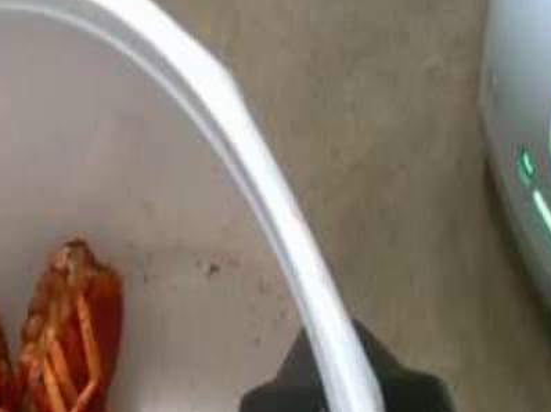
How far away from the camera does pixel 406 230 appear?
844 millimetres

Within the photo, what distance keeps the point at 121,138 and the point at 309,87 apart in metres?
0.755

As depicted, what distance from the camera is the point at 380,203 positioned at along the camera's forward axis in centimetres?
86.6

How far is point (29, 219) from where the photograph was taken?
22.7cm

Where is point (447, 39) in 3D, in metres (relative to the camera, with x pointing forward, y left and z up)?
(0.902, -0.225, 0.160)

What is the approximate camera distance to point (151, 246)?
0.717ft

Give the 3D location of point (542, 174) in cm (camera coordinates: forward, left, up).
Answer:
(60.9, -23.9, 1.9)

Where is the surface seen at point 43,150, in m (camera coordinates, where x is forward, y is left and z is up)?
(0.211, 0.071, 0.012)

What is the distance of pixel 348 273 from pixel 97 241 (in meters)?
0.634

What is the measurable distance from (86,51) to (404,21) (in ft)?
2.602

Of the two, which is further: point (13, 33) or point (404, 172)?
point (404, 172)

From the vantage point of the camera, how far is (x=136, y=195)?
21.1 cm

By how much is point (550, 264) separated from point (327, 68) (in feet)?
1.303

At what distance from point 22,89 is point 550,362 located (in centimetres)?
69.4

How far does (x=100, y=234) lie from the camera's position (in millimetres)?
225

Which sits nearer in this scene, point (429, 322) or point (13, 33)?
point (13, 33)

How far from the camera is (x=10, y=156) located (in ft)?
0.705

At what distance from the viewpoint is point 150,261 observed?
22.0 centimetres

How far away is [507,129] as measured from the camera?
66.1 cm

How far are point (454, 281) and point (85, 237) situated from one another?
0.649m
